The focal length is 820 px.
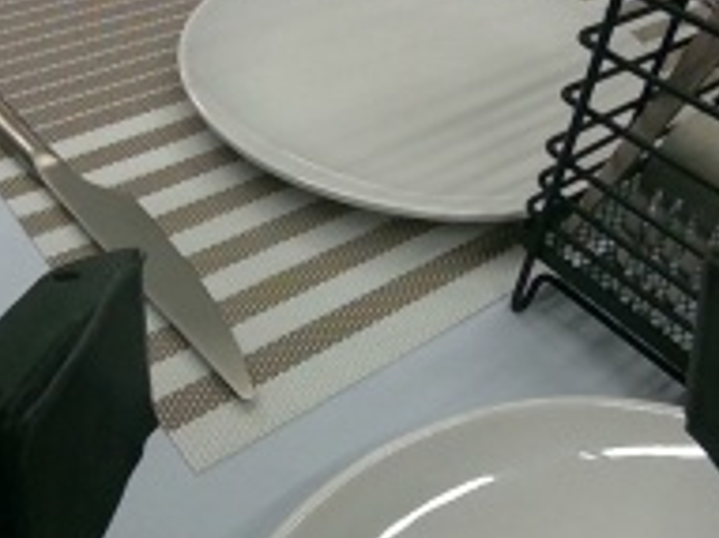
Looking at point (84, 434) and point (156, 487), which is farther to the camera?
point (156, 487)

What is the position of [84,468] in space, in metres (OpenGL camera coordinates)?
(-0.027, -0.020, -0.080)

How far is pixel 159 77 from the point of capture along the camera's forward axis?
34.2 centimetres

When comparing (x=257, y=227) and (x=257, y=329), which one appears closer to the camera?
(x=257, y=329)

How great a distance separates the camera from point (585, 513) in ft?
0.665

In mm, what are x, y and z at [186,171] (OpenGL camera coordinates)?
(-63, 36, -299)

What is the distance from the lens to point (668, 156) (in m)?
0.199

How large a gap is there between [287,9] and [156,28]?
0.061 m

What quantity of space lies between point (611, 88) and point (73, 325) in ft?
1.034

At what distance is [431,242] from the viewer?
28.3 cm

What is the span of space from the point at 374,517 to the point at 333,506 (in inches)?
0.45

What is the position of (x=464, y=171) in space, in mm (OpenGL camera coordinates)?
(39, 36, -303)

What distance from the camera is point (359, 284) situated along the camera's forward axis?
265 millimetres

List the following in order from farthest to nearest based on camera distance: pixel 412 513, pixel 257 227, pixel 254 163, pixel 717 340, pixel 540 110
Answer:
pixel 540 110 > pixel 254 163 > pixel 257 227 > pixel 412 513 > pixel 717 340

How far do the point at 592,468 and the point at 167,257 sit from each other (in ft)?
0.468

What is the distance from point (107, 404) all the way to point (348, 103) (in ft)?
0.838

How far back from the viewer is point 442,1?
1.290 feet

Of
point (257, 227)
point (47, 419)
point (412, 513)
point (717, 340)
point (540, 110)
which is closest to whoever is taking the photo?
point (47, 419)

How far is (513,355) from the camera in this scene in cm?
25.1

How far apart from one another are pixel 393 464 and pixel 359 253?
9.7 cm

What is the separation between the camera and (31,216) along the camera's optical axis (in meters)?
0.274

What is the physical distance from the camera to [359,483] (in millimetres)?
190

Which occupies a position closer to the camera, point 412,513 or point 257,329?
point 412,513
